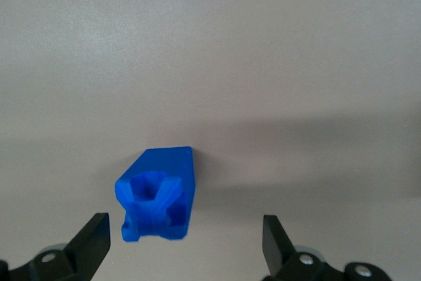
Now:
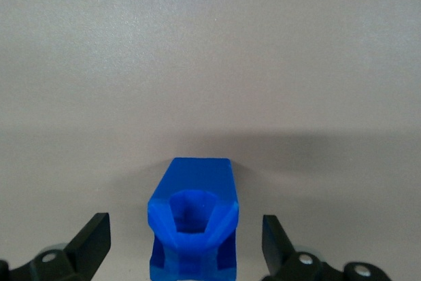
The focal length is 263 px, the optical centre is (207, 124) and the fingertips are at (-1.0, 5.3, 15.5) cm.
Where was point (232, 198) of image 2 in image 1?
[179, 174]
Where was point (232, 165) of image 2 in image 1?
[193, 151]
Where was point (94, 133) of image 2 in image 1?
[79, 135]
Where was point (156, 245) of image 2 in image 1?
[126, 215]
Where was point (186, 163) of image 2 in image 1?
[155, 153]
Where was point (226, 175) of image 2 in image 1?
[182, 159]
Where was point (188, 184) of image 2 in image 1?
[149, 167]
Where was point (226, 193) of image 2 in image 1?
[174, 172]
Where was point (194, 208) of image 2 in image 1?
[153, 185]
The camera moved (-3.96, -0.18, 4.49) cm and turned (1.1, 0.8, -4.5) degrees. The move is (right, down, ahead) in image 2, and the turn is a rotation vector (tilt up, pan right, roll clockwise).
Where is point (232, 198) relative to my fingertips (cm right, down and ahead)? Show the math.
Match in image 1: (179, 174)
Lens distortion: small
Without the rotation = (179, 174) rotated by (-1.1, -0.8, 4.5) degrees = (171, 177)
Parallax in x = 171 − 232 = -61 px
Pixels from centre = 171 − 207 = -36 px
Depth = (focal length × move right − pixels from centre × move ahead) ÷ parallax = (263 × (-3.96) − (-36) × 4.49) ÷ (-61) = (-1041.48 − (-161.64)) ÷ (-61) = -879.84 ÷ (-61) = 14.4 cm
Right of the camera = (x − centre x) × depth ÷ focal length = (232 − 207) × 14.4 ÷ 263 = 1.4 cm
Down from the camera = (y − centre y) × depth ÷ focal length = (198 − 124) × 14.4 ÷ 263 = 4.1 cm
Offset = (right, down, depth) − fingertips = (1.4, 4.1, 14.4) − (-1.0, 5.3, 15.5) = (2.4, -1.2, -1.1) cm
Would closing now pinch that exact spot? maybe
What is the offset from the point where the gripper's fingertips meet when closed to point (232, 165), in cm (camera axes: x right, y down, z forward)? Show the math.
Match in image 1: (193, 151)
Lens distortion: small
Without the rotation = (193, 151) rotated by (-1.1, -0.8, 4.5) degrees = (187, 155)
Parallax in x = 187 − 232 = -45 px
Pixels from centre = 187 − 207 = -20 px
Depth = (focal length × move right − pixels from centre × move ahead) ÷ parallax = (263 × (-3.96) − (-20) × 4.49) ÷ (-45) = (-1041.48 − (-89.8)) ÷ (-45) = -951.68 ÷ (-45) = 21.1 cm
Right of the camera = (x − centre x) × depth ÷ focal length = (232 − 207) × 21.1 ÷ 263 = 2.0 cm
Down from the camera = (y − centre y) × depth ÷ focal length = (165 − 124) × 21.1 ÷ 263 = 3.3 cm
Offset = (right, down, depth) − fingertips = (2.0, 3.3, 21.1) − (-1.0, 5.3, 15.5) = (3.0, -2.0, 5.6) cm
Would closing now pinch that exact spot? no
